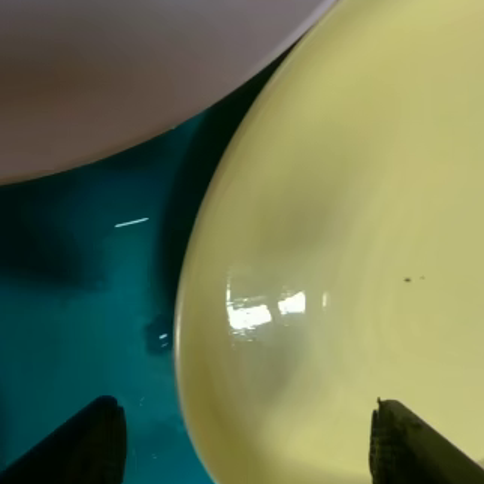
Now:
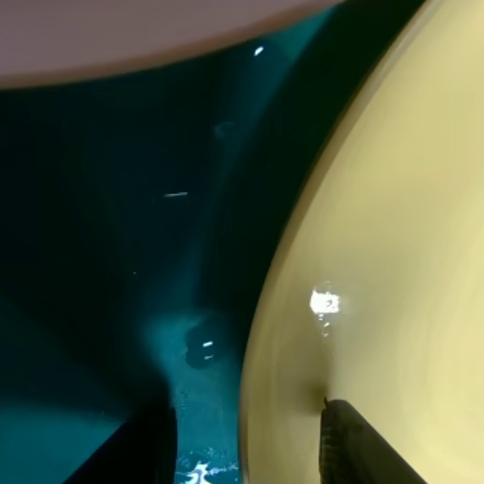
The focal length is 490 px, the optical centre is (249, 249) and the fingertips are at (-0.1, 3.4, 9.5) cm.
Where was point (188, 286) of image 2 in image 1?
[142, 291]
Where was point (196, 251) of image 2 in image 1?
[145, 264]
